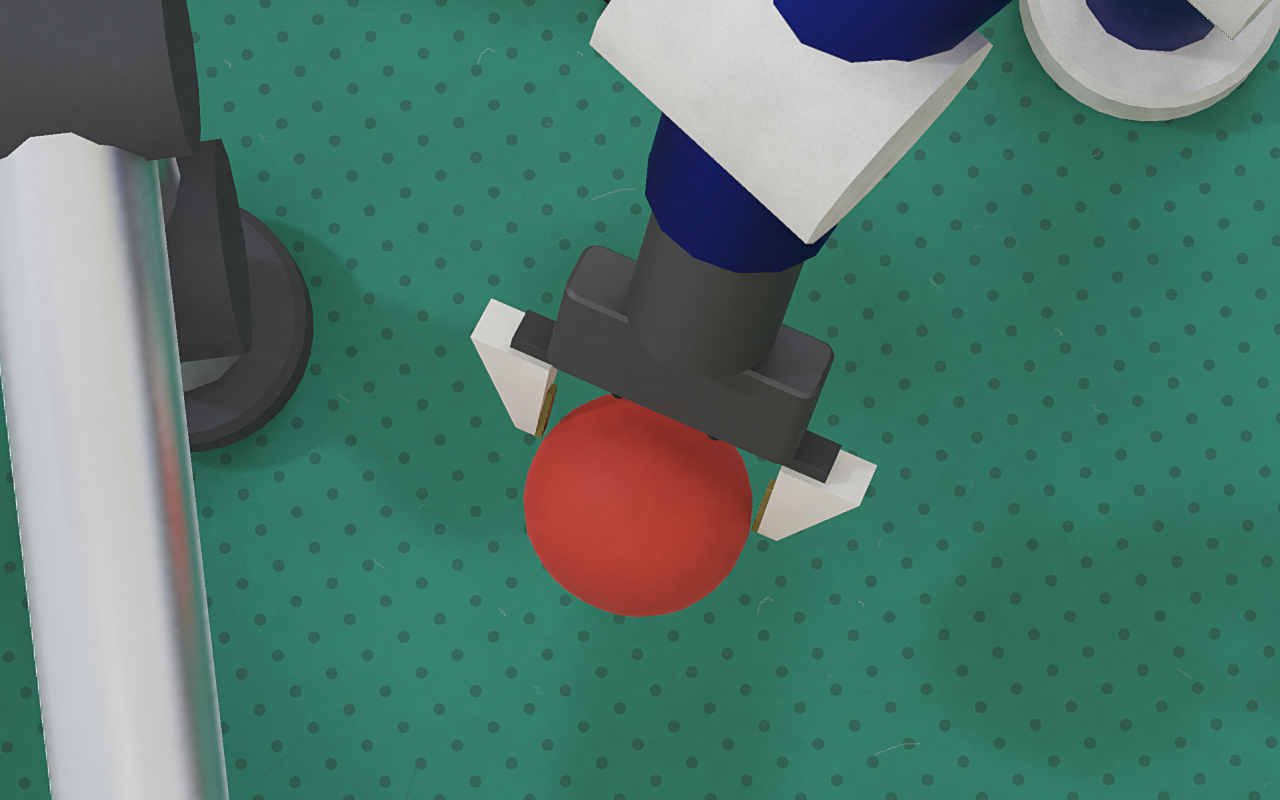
Question: What's the range from the camera to the point at (94, 323)?
Answer: 1114mm

Question: Please report the distance between the lens and the point at (82, 519).
Answer: 1122mm

Question: In three-dimensional space, how far apart are the point at (1012, 165) and the point at (94, 323)?
Answer: 429mm

Question: hey which is further back, the point at (649, 468) or the point at (1012, 165)
Answer: the point at (1012, 165)

Question: Find the distance between the point at (615, 302) and the camera.
Answer: 1110mm

Question: Give the depth of the point at (224, 676) relative to the camera.
Answer: 1375mm

Question: Is the point at (993, 623) in excess of 1100mm from the lens? Write 1 for yes and 0 for no.
Answer: 1

